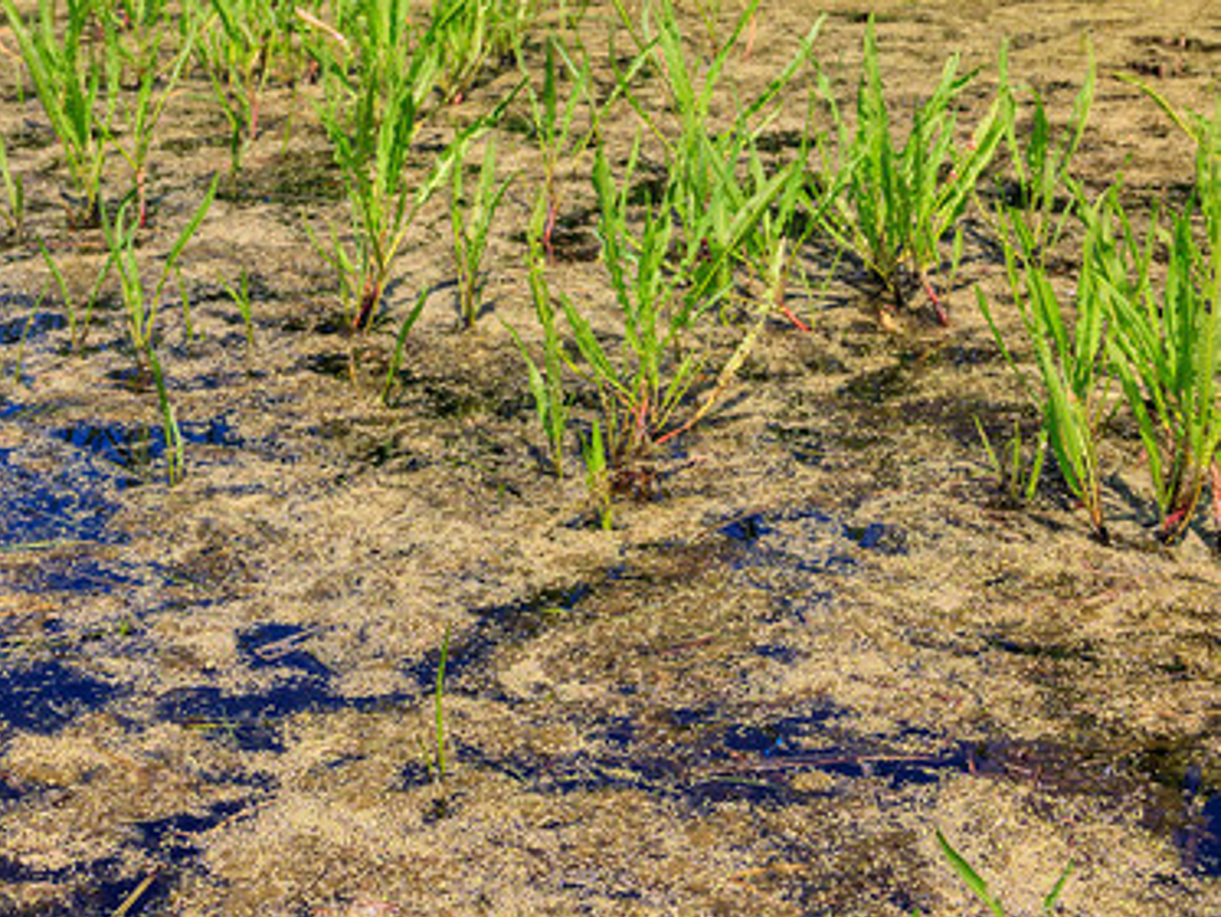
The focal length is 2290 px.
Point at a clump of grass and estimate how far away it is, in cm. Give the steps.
Position in the image: (1062, 365)
Opposite edges: (1022, 224), (1101, 538)
Apparent size = sqrt((1101 - 1022)^2 + (538 - 224)^2) = 324 px
Real size: about 30.0 cm
Distance = focal length * real size / apparent size = 2290 * 30.0 / 324 = 212.0 cm
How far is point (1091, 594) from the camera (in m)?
2.014
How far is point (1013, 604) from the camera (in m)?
2.004
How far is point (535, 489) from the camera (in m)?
2.220
